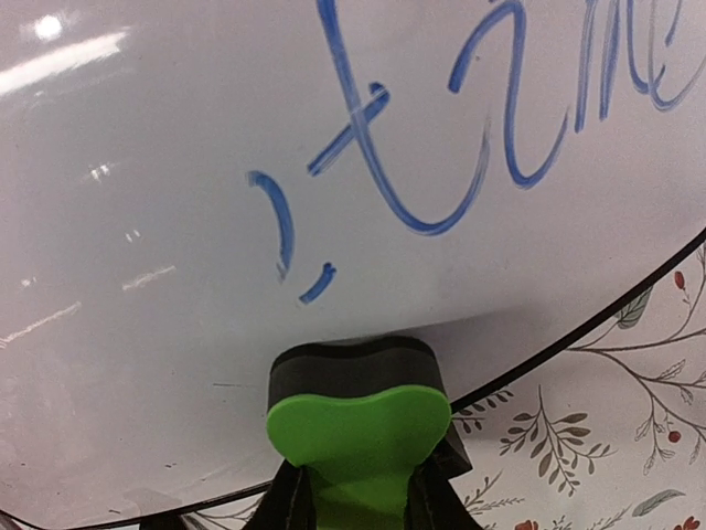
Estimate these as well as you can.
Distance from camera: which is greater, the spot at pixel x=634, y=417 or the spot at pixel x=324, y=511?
spot at pixel x=634, y=417
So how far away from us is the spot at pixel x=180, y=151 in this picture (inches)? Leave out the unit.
2.4
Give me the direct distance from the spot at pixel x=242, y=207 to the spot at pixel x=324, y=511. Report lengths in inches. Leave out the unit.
3.1
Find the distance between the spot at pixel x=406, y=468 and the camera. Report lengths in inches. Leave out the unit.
3.0
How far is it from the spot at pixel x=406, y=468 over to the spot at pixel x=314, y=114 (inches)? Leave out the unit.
3.0
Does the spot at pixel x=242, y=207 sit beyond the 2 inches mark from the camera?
yes
